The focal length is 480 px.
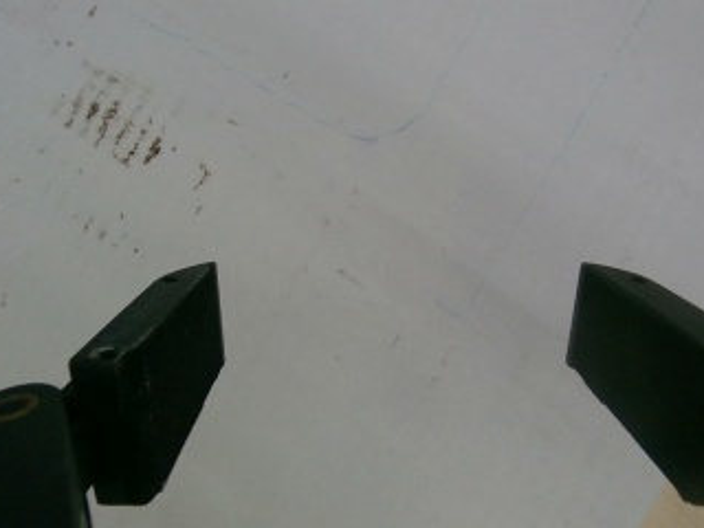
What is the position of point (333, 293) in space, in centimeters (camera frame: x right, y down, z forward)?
(-1.0, 1.5, 24.6)

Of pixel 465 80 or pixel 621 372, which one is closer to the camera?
pixel 621 372

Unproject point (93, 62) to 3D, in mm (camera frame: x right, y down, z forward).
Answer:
(-149, -116, 273)

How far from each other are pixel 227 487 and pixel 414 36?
0.838ft

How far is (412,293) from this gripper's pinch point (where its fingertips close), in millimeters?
132

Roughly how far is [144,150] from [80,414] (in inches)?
9.02

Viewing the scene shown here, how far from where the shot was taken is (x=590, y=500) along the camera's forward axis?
0.735 feet

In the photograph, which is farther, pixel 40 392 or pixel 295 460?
pixel 295 460

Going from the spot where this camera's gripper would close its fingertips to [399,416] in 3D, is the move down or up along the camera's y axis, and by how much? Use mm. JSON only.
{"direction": "down", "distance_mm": 69}

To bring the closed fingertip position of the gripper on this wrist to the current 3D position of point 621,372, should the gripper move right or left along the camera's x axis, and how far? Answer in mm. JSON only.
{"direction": "right", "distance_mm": 40}

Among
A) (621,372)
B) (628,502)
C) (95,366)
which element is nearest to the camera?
(95,366)

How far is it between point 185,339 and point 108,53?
25.8 centimetres

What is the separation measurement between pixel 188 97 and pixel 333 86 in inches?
3.21

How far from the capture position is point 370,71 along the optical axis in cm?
25.6

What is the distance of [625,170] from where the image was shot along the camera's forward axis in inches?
9.37

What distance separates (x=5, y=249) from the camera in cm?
26.8

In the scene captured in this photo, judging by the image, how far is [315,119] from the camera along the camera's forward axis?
0.26 metres

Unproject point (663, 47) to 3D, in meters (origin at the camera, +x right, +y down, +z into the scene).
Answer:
(0.159, -0.111, 0.242)

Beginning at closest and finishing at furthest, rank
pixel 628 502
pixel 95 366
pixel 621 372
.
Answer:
pixel 95 366
pixel 621 372
pixel 628 502

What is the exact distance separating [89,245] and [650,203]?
11.59 inches

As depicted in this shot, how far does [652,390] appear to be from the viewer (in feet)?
0.26

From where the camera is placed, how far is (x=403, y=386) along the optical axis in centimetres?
23.8

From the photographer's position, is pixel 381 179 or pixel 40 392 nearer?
pixel 40 392

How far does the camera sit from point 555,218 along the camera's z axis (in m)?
0.24

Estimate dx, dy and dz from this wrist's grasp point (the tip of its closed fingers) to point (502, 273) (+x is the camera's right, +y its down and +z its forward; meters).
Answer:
(0.067, -0.002, 0.126)

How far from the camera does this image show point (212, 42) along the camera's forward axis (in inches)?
10.50

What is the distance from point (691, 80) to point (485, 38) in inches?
4.14
